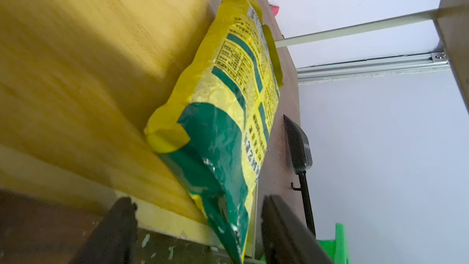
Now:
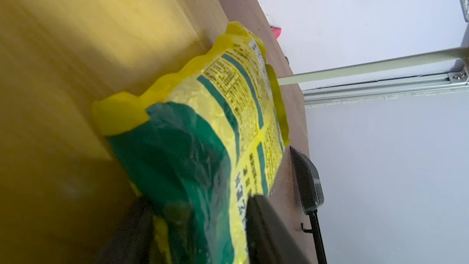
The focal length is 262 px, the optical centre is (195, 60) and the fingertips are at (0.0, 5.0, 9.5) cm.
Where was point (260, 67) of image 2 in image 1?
[258, 33]
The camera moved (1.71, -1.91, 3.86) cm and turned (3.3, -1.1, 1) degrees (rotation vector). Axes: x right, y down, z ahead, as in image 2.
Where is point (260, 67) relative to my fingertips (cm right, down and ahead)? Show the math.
In image 1: (258, 33)
Lens distortion: small, but non-square pixels can throw off triangulation
Depth by eye ≈ 16.2 cm
Right of the camera = (x − centre x) × depth ÷ focal length = (260 − 195) × 16.2 ÷ 262 = 4.0 cm
Down from the camera = (y − centre y) × depth ÷ focal length = (67 − 60) × 16.2 ÷ 262 = 0.4 cm
From the fingertips = (right, down, depth) − fingertips = (4.0, 0.4, 16.2) − (0.0, 5.0, 9.5) = (4.0, -4.6, 6.7) cm
Between the fingers? no
